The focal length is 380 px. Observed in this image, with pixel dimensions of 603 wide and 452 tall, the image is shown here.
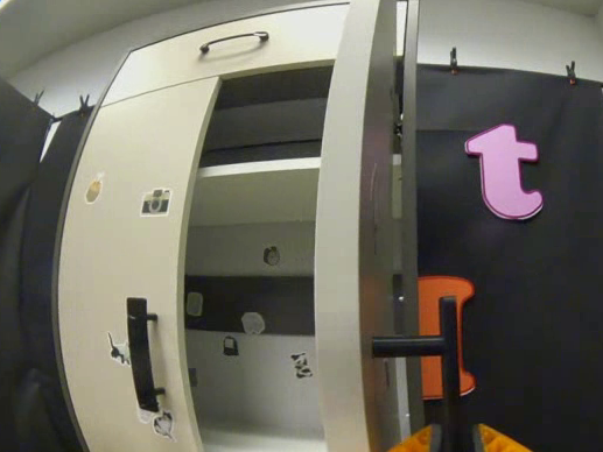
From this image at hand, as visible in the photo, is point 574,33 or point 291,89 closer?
point 291,89

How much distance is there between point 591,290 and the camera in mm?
697

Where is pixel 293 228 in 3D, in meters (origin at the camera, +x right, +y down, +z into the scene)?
(-0.018, 0.007, 0.789)

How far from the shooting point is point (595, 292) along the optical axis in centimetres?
69.2

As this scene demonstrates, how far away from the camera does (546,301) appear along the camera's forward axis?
0.73 meters

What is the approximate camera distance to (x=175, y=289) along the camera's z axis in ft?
1.43

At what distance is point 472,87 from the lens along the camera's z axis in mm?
971

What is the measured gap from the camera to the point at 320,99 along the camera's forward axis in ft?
1.93

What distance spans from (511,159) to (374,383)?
36.74 inches

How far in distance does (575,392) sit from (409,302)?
696 millimetres

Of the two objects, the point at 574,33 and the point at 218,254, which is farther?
the point at 574,33

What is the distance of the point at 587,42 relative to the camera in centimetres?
158.4

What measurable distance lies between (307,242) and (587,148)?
834mm

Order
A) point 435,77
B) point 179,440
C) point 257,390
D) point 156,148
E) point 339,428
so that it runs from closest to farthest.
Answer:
point 339,428 → point 179,440 → point 156,148 → point 257,390 → point 435,77

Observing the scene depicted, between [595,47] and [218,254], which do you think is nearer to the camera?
[218,254]

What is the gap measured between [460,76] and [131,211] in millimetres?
997

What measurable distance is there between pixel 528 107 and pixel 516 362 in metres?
0.83

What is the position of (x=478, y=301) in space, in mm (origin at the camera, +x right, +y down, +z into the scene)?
(405, 200, 780)

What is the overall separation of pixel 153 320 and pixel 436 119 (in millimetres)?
893

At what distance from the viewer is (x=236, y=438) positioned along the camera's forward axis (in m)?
0.57

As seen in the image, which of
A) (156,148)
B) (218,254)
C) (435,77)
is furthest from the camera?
(435,77)

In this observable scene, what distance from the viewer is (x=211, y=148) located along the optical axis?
829mm

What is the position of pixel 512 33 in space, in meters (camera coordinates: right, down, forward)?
(1.091, -1.360, 1.698)
